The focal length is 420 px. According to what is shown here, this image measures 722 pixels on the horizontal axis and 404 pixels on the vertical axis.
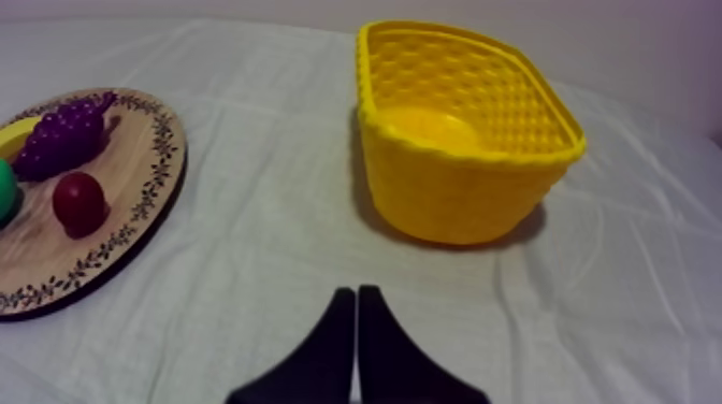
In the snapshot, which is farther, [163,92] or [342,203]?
[163,92]

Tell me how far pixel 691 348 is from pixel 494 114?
0.322m

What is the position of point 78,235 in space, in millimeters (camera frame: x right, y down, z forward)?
(-244, 27, 284)

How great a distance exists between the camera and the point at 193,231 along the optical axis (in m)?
0.319

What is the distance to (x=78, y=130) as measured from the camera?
1.054ft

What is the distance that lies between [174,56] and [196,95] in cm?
11.9

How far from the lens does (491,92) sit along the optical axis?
43.5cm

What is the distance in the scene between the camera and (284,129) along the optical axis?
16.69 inches

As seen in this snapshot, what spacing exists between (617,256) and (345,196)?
0.277 m

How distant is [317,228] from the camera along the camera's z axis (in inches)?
13.43

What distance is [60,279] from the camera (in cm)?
25.3

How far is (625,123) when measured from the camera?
0.569 metres

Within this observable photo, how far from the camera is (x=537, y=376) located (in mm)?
271

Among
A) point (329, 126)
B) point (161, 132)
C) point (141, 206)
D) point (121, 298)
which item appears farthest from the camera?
point (329, 126)

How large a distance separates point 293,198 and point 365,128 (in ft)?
0.371

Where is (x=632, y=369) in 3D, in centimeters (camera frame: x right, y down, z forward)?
(21.6, 13.8, 28.0)

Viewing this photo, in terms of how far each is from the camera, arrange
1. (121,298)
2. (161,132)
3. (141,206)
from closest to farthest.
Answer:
1. (121,298)
2. (141,206)
3. (161,132)

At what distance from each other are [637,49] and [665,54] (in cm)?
5.7

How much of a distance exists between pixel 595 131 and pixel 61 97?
0.722 metres

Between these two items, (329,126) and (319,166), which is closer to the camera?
(319,166)

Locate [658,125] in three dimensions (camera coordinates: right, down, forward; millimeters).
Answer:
(496, -137, 596)

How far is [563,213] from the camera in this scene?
0.399 m

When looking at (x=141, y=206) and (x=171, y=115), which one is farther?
(x=171, y=115)
